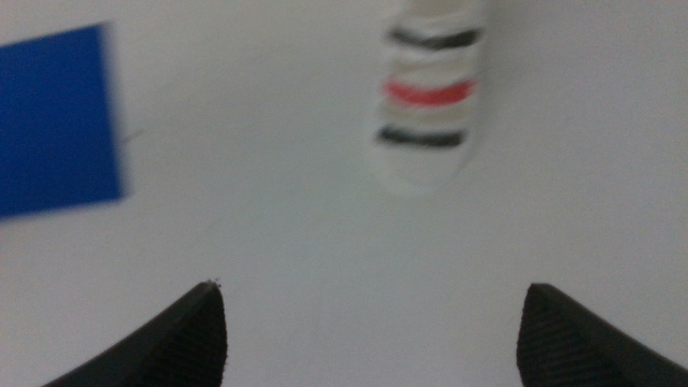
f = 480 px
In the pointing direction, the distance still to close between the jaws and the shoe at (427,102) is 11.8 centimeters.
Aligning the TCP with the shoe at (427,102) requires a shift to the right.
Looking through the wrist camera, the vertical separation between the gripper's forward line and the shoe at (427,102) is 3.6 centimeters up.
